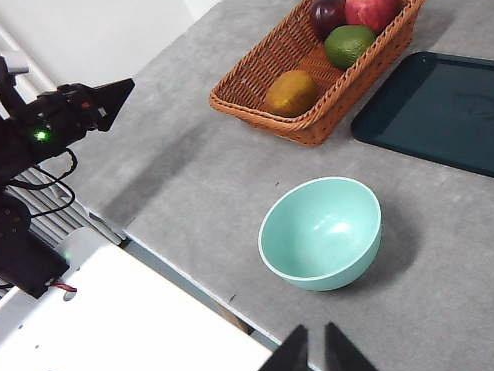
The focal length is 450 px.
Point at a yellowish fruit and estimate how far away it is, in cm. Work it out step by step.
Position in the image: (291, 92)
Edges: (266, 93), (318, 93)
Size in the image = 318 - 266 = 52 px
Real size ≈ 6.8 cm
Distance from the camera = focal length * real size / size in the image = 450 * 6.8 / 52 = 58.8 cm
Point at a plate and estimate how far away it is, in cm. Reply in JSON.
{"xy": [486, 117], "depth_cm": 49.6}
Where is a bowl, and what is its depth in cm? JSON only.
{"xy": [321, 233], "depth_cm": 46.1}
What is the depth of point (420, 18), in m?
0.659
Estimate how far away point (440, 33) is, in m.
0.621
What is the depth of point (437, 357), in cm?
36.5
